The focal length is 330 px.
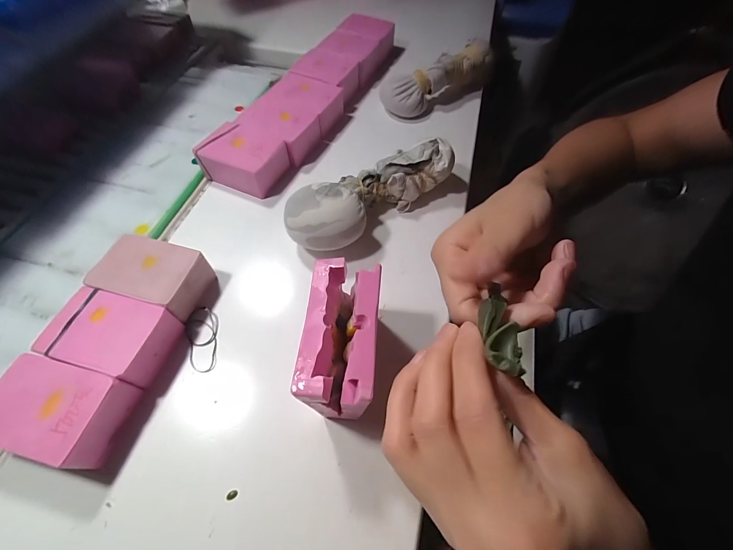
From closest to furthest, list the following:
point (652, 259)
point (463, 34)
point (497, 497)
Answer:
point (497, 497) → point (463, 34) → point (652, 259)

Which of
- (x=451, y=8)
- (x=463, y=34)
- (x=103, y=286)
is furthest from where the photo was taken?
(x=463, y=34)

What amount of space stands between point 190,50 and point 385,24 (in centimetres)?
27.9

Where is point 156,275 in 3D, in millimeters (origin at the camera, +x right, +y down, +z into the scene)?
(-152, 1, 238)

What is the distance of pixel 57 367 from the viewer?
20.1cm

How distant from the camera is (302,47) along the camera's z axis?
0.635 m

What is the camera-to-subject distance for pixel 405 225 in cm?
30.9

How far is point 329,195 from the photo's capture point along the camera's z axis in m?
0.259

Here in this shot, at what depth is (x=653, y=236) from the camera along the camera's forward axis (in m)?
0.809

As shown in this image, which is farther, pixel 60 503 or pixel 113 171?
pixel 113 171

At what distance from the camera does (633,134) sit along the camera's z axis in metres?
0.271

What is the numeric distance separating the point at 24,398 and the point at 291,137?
0.279 meters

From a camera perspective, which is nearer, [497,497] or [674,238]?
[497,497]

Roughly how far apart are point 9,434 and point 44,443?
0.022 meters

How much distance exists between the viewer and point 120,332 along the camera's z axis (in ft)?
0.707

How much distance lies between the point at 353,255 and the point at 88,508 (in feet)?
0.770

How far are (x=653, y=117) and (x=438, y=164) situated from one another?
0.173 meters

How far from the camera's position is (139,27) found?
45.4 centimetres

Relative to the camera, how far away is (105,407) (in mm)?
196

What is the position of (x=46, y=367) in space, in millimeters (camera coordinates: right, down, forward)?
(-196, 57, 201)

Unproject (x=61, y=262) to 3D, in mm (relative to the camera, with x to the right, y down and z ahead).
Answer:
(-252, -10, 271)

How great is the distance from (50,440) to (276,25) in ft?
2.204

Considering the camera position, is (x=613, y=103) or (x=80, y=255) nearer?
(x=80, y=255)
